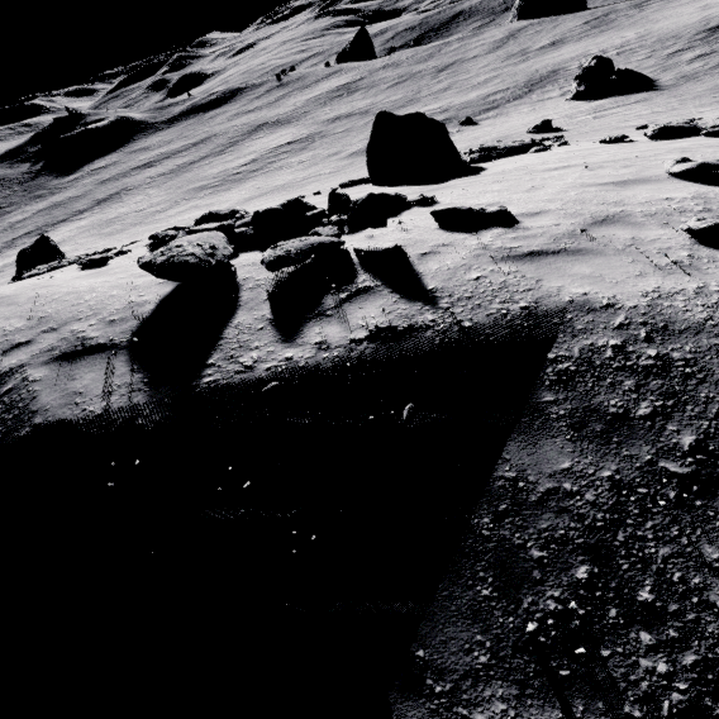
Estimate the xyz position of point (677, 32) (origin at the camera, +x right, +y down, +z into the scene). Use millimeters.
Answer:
(29548, -30418, 37996)

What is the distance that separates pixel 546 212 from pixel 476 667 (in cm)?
657

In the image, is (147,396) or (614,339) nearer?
(614,339)

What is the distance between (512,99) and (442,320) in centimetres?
4462

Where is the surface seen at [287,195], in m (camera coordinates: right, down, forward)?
(-5.09, -11.65, 28.73)

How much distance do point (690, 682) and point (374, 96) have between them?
72.7m

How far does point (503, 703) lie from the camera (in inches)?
93.1

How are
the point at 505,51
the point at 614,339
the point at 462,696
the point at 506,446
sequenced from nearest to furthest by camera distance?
the point at 462,696 < the point at 506,446 < the point at 614,339 < the point at 505,51

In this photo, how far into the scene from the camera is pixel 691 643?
234cm

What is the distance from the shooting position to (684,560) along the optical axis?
2598mm

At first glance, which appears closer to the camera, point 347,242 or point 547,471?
point 547,471

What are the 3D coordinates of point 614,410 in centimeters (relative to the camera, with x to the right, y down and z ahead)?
(209, 42, 334)

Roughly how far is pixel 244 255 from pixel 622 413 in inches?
245

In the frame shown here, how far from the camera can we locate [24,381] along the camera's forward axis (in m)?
4.83

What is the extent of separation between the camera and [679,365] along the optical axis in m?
3.46

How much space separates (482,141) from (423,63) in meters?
55.0

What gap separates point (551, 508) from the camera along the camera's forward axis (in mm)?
2980

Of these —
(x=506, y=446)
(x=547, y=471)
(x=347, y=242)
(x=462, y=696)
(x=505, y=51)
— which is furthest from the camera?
(x=505, y=51)

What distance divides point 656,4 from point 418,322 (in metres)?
73.8

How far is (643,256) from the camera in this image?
485cm

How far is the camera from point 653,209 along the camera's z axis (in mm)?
6258

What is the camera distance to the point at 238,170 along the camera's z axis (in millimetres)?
49476

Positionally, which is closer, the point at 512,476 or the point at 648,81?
the point at 512,476
